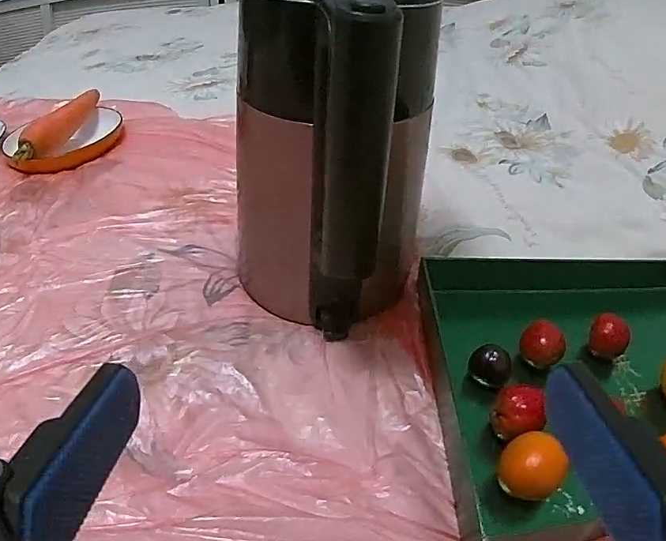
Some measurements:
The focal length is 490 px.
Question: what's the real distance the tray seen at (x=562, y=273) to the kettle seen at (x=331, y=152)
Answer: 9.8 in.

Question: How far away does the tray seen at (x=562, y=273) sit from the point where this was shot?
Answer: 14.5 in.

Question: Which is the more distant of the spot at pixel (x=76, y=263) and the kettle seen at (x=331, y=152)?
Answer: The spot at pixel (x=76, y=263).

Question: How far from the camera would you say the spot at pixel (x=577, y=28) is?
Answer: 31.4 in.

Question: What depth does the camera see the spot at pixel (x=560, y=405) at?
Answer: 4.0 in.

